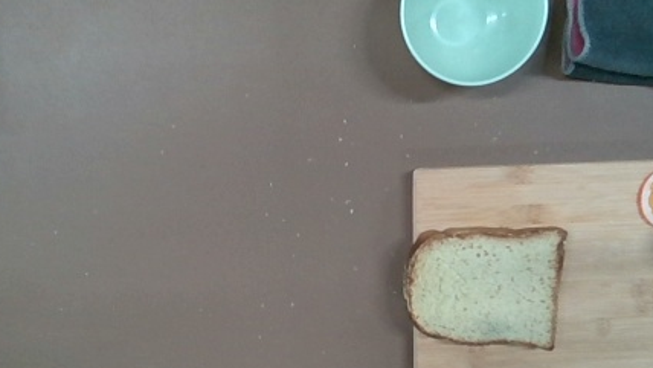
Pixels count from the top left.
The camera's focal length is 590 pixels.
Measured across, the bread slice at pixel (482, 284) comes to 139 mm.
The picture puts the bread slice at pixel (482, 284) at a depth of 539 mm.
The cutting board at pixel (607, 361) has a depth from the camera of 566 mm.
